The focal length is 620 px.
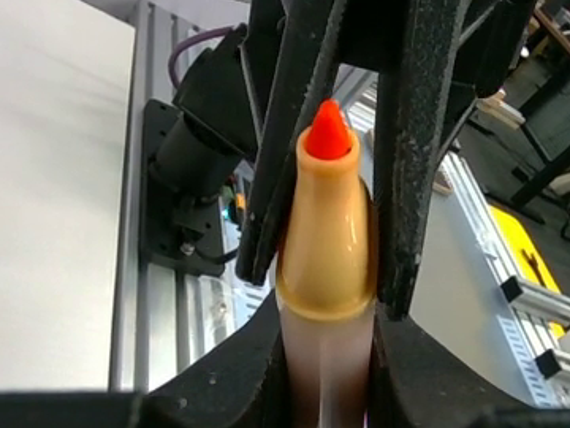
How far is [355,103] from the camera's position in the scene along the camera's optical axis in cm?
92.4

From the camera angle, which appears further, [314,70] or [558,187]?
[558,187]

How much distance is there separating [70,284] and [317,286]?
0.369 meters

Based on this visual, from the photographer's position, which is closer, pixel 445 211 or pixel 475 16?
pixel 475 16

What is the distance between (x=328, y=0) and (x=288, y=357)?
5.3 centimetres

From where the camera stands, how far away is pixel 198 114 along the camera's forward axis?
0.463 meters

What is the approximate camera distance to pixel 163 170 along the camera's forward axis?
1.700 ft

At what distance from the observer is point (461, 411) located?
7.1 centimetres

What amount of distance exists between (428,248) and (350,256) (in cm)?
69.6

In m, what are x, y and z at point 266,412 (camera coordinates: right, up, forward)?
(-0.002, -0.023, 0.071)

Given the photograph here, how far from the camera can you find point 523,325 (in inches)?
30.27

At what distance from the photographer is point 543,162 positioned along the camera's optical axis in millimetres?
4108

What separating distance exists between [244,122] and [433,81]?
1.262 ft

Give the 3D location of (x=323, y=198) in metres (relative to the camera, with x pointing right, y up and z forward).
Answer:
(0.005, 0.002, 0.080)

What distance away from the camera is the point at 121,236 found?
48.2cm

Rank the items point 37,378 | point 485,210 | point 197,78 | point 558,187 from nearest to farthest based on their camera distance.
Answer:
point 37,378
point 197,78
point 485,210
point 558,187

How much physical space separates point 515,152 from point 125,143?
4148 millimetres

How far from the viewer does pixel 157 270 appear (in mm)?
475

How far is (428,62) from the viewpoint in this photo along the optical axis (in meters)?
0.082

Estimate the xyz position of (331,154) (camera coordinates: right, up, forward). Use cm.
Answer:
(0.6, 0.7, 7.8)

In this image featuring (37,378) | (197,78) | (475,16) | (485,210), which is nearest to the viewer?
(475,16)

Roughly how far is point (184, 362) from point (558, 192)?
404.6cm

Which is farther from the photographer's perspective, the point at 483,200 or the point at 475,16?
the point at 483,200
